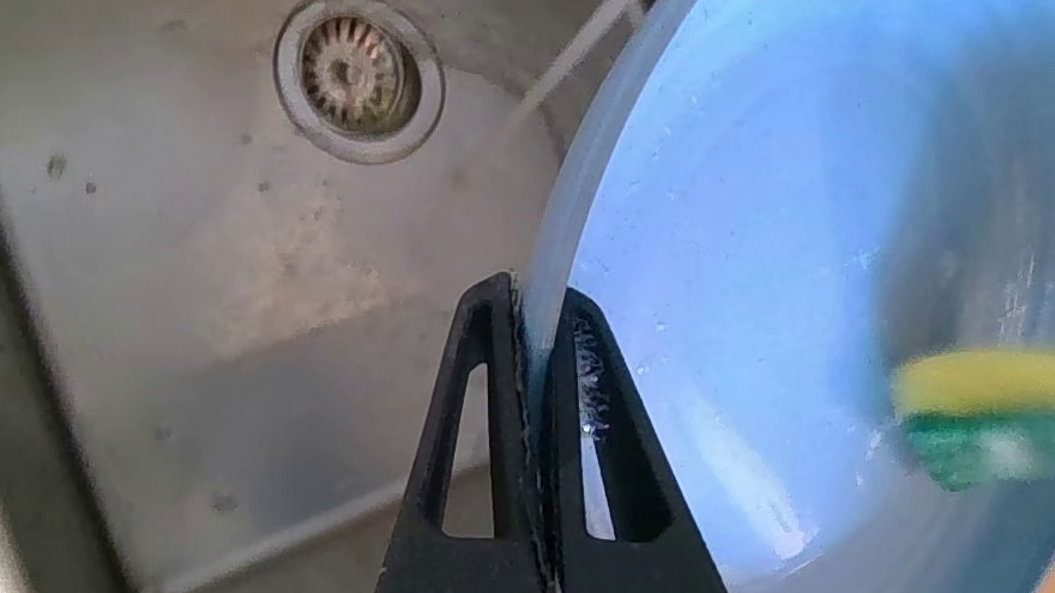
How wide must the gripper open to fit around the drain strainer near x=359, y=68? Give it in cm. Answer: approximately 11.9 cm
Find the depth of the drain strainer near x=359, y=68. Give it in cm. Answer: approximately 52.4 cm
